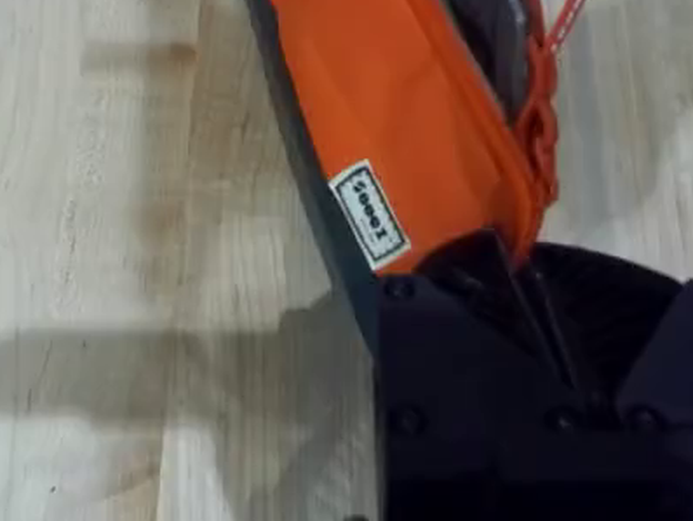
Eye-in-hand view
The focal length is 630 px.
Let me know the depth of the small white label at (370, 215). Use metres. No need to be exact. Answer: 0.21
